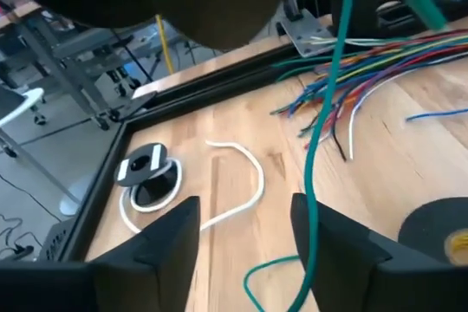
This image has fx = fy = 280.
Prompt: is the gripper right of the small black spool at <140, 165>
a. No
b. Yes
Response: b

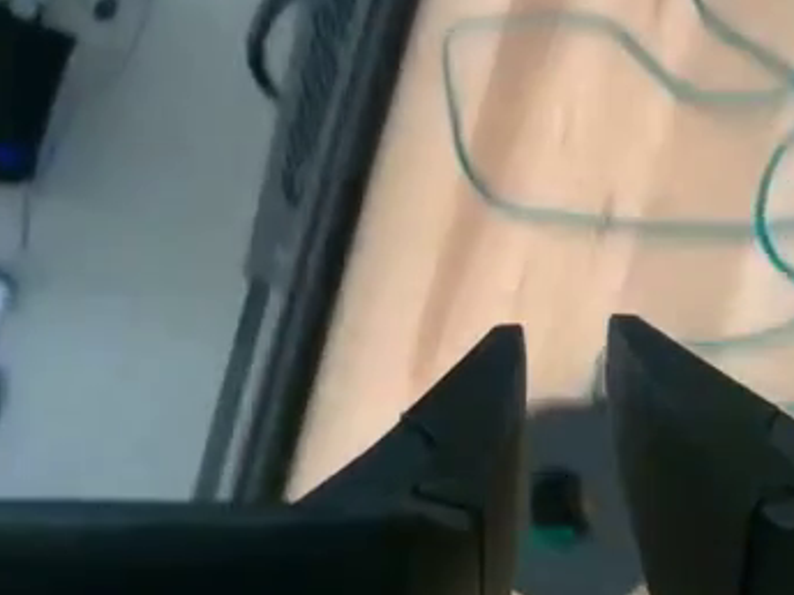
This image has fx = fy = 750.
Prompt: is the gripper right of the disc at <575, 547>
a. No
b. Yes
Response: a

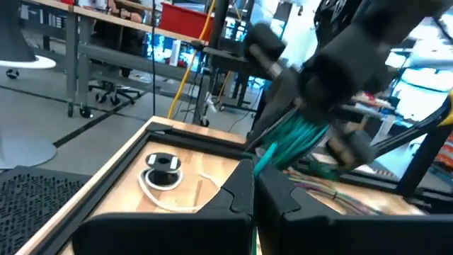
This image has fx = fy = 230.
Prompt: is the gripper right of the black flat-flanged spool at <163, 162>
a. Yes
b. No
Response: a

